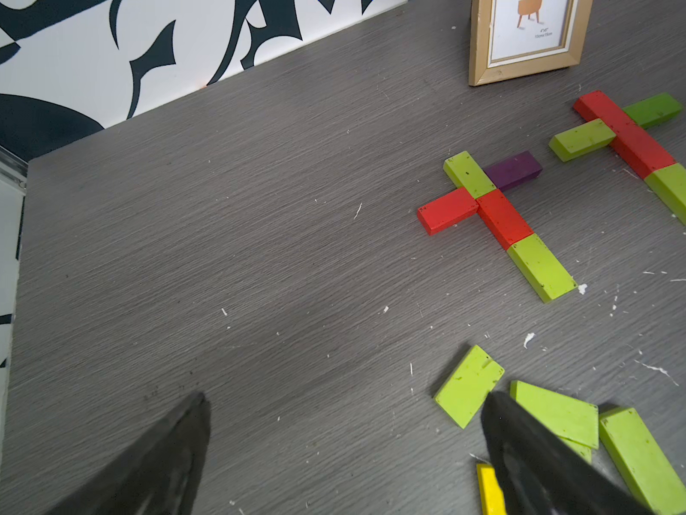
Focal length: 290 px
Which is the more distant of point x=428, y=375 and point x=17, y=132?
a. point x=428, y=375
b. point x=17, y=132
b. point x=17, y=132
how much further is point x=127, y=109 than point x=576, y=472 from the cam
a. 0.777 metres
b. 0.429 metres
b. 0.429 metres
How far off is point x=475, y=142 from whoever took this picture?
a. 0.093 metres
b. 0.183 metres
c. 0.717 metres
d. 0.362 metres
d. 0.362 metres
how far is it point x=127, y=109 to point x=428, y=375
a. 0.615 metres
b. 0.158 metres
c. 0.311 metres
a. 0.615 metres
